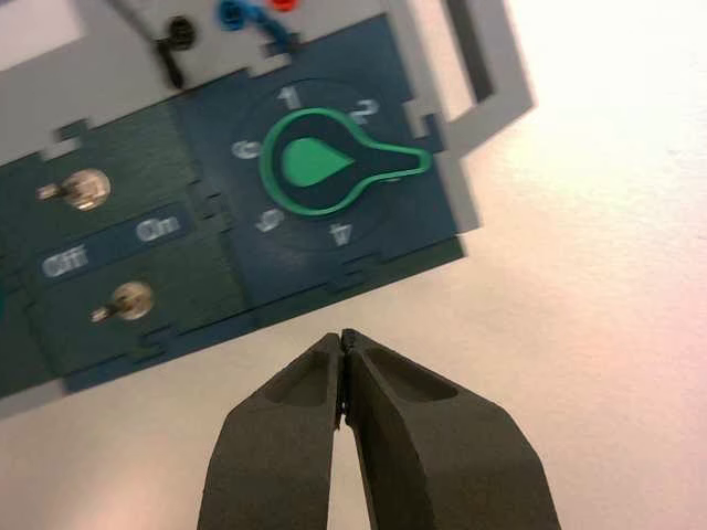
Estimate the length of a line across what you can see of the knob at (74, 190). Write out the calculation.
Physical span ≈ 1.6 cm
Opposite edges: (68, 177), (83, 209)
Span in pixels = √((83 − 68)² + (209 − 177)²) = 35 px
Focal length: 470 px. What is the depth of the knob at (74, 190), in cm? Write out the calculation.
Distance from the camera = focal length × physical span / span in pixels = 470 × 1.6 / 35 = 21.5 cm
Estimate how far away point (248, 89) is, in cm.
20.7
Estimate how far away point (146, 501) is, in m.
0.255
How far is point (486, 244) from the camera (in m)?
0.243
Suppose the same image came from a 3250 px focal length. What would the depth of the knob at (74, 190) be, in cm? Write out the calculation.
Distance from the camera = focal length × physical span / span in pixels = 3250 × 1.6 / 35 = 148.6 cm
